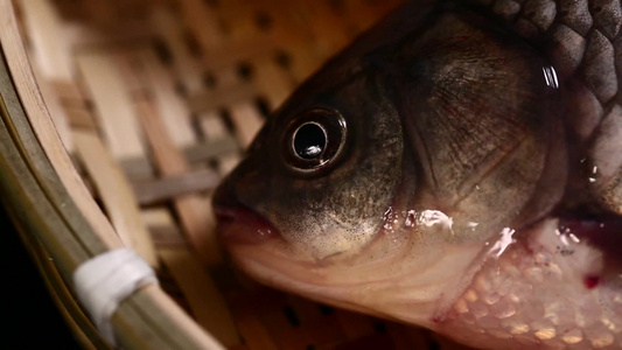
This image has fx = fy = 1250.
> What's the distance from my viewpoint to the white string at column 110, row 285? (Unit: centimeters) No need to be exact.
26 centimeters
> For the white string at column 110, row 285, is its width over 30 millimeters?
no
